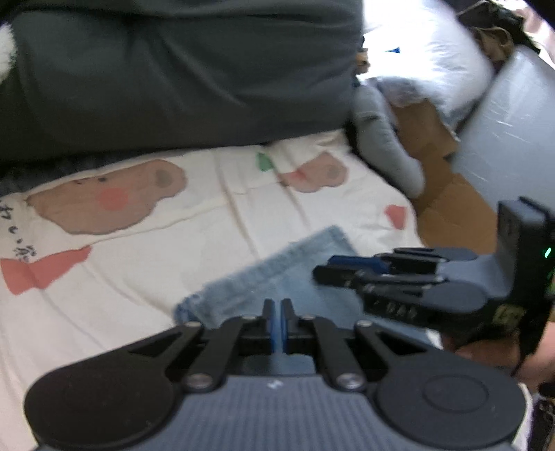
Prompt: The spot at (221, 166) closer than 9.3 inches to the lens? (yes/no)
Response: No.

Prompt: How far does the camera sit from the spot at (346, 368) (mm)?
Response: Estimated at 64 millimeters.

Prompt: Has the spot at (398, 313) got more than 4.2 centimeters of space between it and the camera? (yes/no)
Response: Yes.

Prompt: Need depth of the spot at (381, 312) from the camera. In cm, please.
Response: Roughly 11.1 centimeters.

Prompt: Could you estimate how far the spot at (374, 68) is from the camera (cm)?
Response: 55.6 centimeters.

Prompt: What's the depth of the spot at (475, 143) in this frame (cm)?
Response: That's 50.6 centimeters.

